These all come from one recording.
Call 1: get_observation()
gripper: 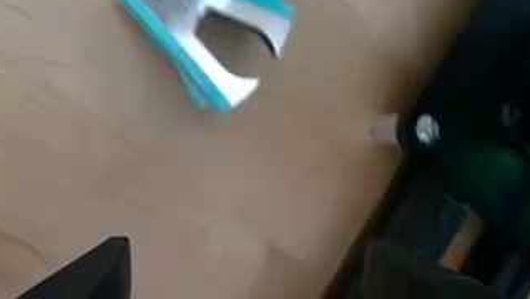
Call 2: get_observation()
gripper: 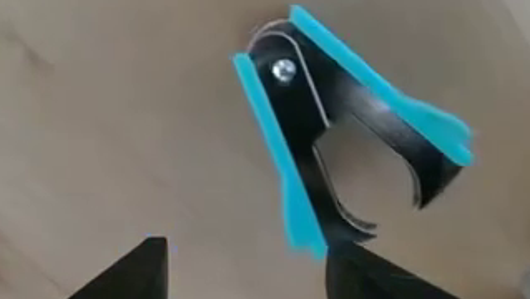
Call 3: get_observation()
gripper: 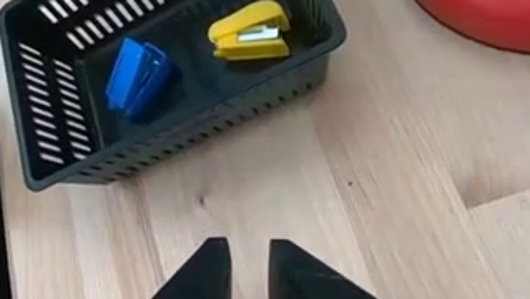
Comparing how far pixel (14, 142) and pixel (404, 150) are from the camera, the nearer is pixel (404, 150).
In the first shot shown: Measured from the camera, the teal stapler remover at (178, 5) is 0.175 m away.
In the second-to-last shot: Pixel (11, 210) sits 0.142 m from the camera.
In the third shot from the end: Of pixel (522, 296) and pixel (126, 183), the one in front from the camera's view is pixel (126, 183).
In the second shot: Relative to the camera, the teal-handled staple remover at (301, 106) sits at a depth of 0.124 m.
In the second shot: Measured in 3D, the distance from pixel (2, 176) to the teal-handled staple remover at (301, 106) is 0.082 m.
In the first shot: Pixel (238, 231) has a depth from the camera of 0.200 m.
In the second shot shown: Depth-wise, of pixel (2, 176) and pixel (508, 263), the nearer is pixel (2, 176).
